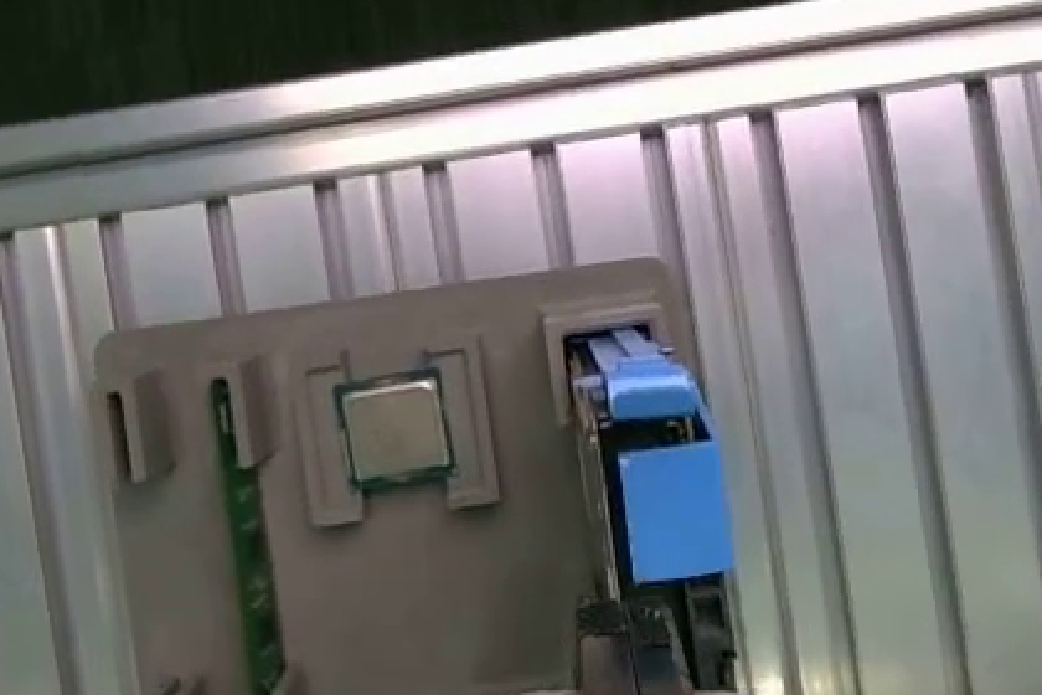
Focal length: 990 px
For the processor chip seen at [393, 420], the width is 3.4 centimetres.
The distance from the camera to the processor chip seen at [393, 420] is 33.0 centimetres.
